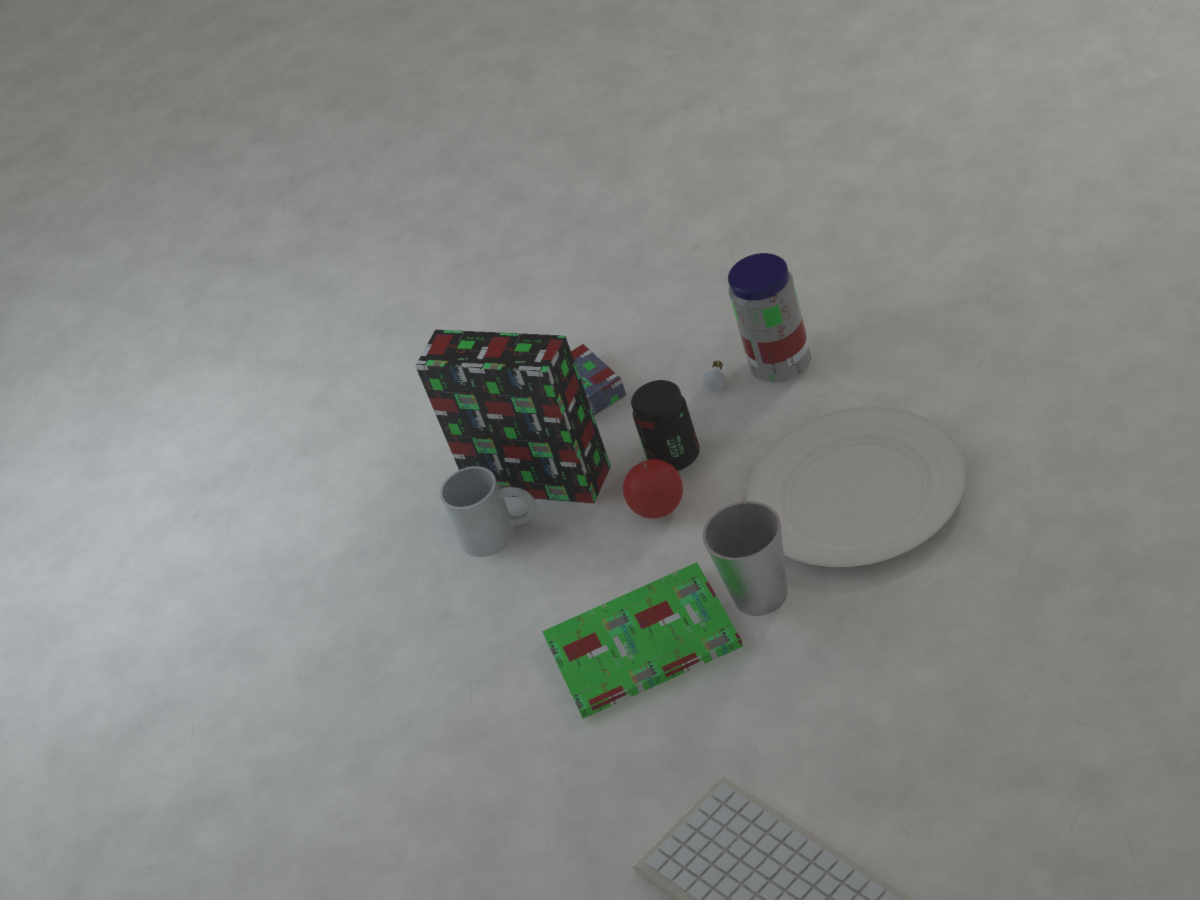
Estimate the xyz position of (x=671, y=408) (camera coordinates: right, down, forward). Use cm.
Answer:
(7.9, -4.6, 230.3)

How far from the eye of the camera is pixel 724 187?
272.4 cm

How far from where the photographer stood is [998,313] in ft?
7.939

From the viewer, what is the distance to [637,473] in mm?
2292

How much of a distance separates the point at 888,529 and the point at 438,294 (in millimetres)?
776

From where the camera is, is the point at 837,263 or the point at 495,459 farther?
the point at 837,263

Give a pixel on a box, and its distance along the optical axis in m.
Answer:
(516, 411), 2.288 m

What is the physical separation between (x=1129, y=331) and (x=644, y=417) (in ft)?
1.835

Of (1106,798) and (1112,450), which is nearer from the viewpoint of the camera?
(1106,798)

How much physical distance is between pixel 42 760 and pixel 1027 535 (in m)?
1.101

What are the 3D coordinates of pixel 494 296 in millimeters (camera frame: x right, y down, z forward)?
(-137, -199, 2682)

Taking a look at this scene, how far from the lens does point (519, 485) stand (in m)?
2.383

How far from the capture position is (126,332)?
2829 mm

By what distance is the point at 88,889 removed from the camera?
2.144m

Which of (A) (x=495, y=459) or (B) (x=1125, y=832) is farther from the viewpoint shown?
(A) (x=495, y=459)

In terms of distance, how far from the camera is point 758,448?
2360mm

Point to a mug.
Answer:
(482,510)

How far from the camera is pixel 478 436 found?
7.686 feet

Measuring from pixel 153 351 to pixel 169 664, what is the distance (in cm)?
58.3
